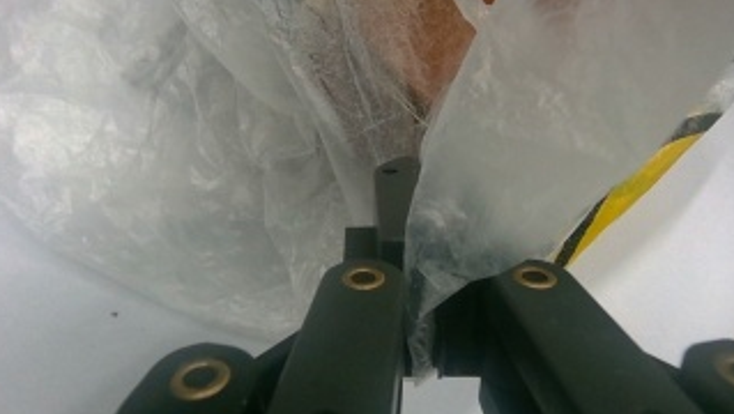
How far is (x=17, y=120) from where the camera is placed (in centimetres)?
13.7

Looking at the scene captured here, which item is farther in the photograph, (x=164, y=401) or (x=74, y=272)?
(x=74, y=272)

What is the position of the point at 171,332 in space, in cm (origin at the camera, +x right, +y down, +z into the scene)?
(-4.9, 3.1, 12.5)

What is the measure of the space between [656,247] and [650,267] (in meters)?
0.013

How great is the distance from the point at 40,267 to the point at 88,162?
0.108 ft

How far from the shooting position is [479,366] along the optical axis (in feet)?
0.277

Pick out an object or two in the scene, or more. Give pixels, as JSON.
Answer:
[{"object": "film", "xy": [495, 159]}]

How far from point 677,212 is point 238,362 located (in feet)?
0.709

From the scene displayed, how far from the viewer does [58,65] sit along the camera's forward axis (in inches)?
5.76

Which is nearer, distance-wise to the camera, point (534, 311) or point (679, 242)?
point (534, 311)

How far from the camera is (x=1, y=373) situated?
0.110m

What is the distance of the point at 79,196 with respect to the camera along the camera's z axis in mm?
136

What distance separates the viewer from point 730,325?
0.189 m

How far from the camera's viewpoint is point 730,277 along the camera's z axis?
0.203 m

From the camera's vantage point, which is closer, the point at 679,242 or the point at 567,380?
the point at 567,380

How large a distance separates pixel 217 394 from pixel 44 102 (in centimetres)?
12.2

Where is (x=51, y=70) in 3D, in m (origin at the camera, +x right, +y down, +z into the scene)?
(-0.089, -0.039, 0.145)

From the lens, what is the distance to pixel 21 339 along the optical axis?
11.4cm
